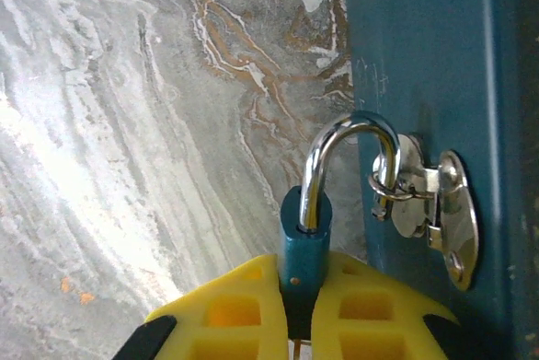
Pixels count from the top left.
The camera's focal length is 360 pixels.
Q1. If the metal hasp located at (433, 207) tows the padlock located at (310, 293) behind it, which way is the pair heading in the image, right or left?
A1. right

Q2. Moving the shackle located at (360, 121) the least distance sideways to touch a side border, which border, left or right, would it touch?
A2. right

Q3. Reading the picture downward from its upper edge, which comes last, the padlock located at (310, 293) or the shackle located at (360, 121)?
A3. the padlock

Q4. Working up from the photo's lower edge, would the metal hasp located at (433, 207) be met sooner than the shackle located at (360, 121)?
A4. yes

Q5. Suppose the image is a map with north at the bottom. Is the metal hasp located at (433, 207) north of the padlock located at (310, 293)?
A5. no

